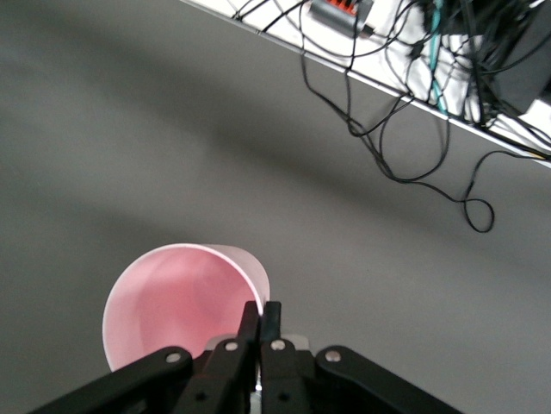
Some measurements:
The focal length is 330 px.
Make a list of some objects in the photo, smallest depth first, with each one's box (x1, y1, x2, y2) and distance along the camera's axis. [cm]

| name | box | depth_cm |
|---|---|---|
| black cable | [460, 0, 486, 127] | 51.6 |
| teal cable | [430, 0, 448, 116] | 57.0 |

